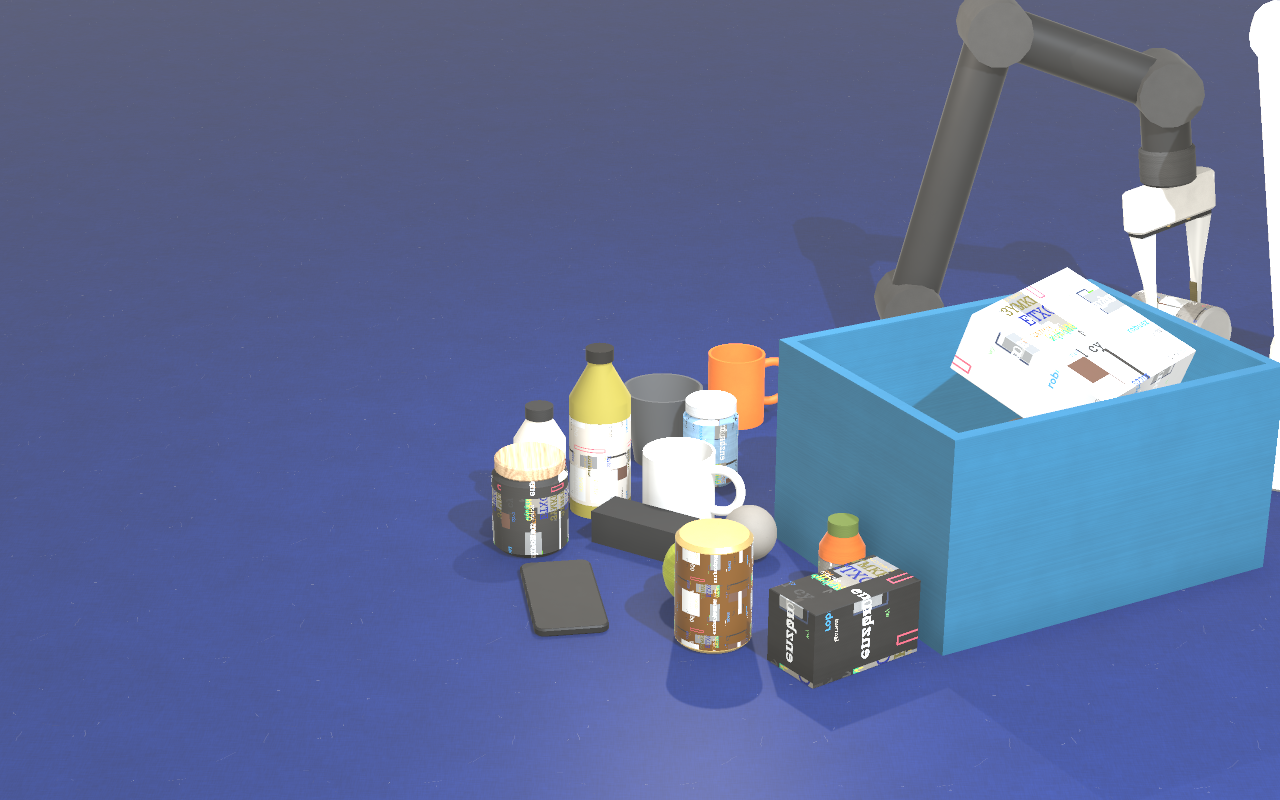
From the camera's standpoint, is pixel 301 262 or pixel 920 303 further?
pixel 301 262

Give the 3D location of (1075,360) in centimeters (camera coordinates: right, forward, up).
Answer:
(42.3, 222.5, 3.8)

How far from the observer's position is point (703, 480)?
7.843 ft

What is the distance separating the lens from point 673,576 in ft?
7.295

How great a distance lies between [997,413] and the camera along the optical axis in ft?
8.139

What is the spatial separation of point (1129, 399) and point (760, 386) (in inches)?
23.30

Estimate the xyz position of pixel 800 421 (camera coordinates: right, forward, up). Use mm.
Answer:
(162, 2312, -22)

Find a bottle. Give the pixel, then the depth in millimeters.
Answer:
(599, 434), 2403 millimeters

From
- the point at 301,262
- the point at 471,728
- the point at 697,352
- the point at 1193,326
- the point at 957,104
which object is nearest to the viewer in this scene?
the point at 471,728

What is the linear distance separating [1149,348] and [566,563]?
2.040ft

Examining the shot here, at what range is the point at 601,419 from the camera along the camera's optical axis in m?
2.397

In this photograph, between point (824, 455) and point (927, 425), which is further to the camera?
point (824, 455)

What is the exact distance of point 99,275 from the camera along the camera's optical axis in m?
3.183

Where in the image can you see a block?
(636, 527)

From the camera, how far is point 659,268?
321.9cm

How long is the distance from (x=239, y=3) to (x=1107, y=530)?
308.7 centimetres

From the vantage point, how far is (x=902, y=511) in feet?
7.136

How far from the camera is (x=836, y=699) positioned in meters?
2.080

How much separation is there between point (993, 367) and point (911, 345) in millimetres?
157
